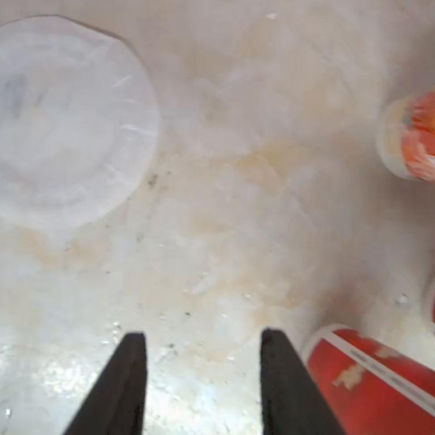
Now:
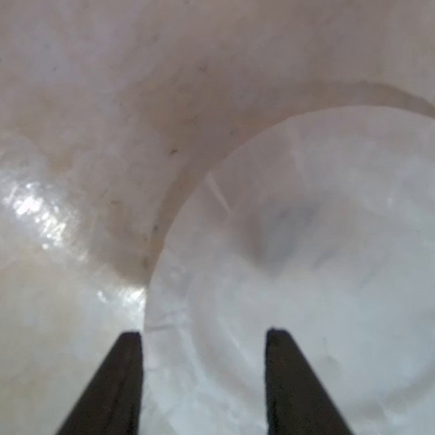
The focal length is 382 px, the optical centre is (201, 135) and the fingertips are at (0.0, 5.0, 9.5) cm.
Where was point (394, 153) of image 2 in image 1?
[43, 35]
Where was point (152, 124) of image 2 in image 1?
out of view
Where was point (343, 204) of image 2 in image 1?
[35, 69]
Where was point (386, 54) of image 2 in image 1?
out of view
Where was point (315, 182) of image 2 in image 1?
[15, 62]
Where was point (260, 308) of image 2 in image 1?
[15, 135]
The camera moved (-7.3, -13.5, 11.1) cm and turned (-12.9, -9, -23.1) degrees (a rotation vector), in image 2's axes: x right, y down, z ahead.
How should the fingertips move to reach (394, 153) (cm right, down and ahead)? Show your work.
In image 1: (43, 35)
Lens distortion: small
Without the rotation = (43, 35) rotated by (12.9, 9, 23.1) degrees = (167, -103)
Shift in y = -103 − 153 = -256 px
Pixels from centre = -103 − 135 = -238 px
Depth = (focal length × move down − pixels from centre × move ahead) ÷ shift = (382 × (-13.5) − (-238) × 11.1) ÷ (-256) = (-5157 − (-2641.8)) ÷ (-256) = -2515.2 ÷ (-256) = 9.8 cm
Right of the camera = (x − centre x) × depth ÷ focal length = (394 − 201) × 9.8 ÷ 382 = 5.0 cm
Down from the camera = (y − centre y) × depth ÷ focal length = (153 − 135) × 9.8 ÷ 382 = 0.5 cm
Offset = (right, down, depth) − fingertips = (5.0, 0.5, 9.8) − (0.0, 5.0, 9.5) = (5.0, -4.5, 0.3) cm
Between the fingers? no
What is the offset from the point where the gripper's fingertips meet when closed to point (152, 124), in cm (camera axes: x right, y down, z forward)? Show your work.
In image 1: out of view, so can't triangulate
Estimated depth ≈ 10.2 cm
Right of the camera = (x − centre x) × depth ÷ focal length = (152 − 201) × 10.2 ÷ 382 = -1.3 cm
Down from the camera = (y − centre y) × depth ÷ focal length = (124 − 135) × 10.2 ÷ 382 = -0.3 cm
Offset = (right, down, depth) − fingertips = (-1.3, -0.3, 10.2) − (0.0, 5.0, 9.5) = (-1.3, -5.3, 0.7) cm
Between the fingers? no
